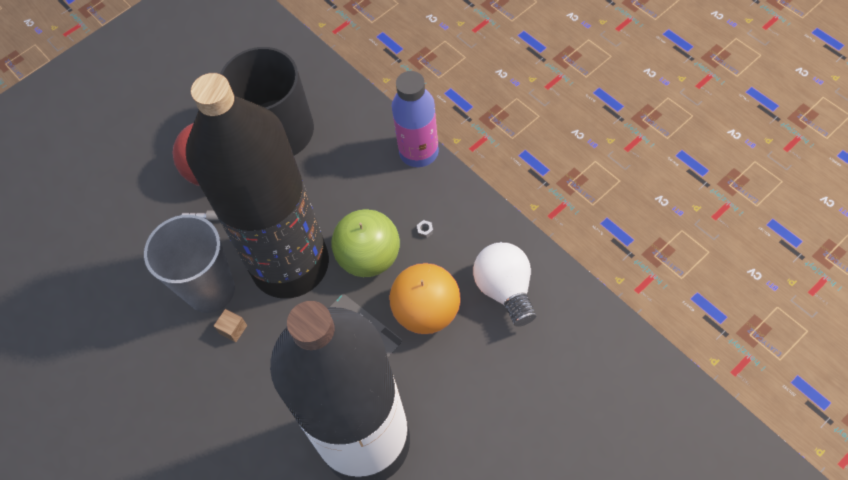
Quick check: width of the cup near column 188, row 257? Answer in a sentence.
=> I'd estimate 10.9 centimeters.
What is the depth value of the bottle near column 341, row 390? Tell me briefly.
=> Approximately 62.8 centimeters.
